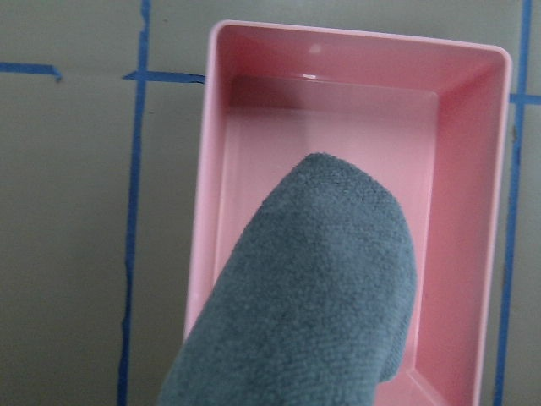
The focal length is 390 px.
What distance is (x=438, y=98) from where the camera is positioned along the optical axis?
0.416 metres

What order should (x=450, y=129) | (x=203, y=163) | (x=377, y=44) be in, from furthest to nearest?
1. (x=450, y=129)
2. (x=377, y=44)
3. (x=203, y=163)

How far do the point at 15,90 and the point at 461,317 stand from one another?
486mm

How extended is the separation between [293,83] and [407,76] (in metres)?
0.114

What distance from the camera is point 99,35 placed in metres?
0.402

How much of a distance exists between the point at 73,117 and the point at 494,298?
49.1cm

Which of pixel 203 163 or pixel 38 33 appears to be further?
pixel 38 33

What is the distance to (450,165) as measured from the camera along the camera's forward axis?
38.9 cm

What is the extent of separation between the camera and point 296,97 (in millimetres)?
412

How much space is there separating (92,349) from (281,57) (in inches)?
13.96

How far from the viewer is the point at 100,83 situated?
403mm

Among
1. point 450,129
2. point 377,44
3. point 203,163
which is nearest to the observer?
point 203,163

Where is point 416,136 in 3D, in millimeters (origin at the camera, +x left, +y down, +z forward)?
(-155, -70, 418)

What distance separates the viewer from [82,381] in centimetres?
41.1

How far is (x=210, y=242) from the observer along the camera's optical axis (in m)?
0.374

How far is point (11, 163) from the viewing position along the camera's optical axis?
402mm

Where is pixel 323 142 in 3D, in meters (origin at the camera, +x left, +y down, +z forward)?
(-0.055, -0.063, 0.414)

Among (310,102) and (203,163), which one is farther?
(310,102)

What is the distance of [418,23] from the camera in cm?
41.7

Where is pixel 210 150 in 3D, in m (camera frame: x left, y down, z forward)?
(0.051, -0.042, 0.325)

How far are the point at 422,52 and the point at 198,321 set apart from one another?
0.300 metres

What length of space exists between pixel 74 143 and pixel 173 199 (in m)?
0.116

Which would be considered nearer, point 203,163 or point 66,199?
point 203,163
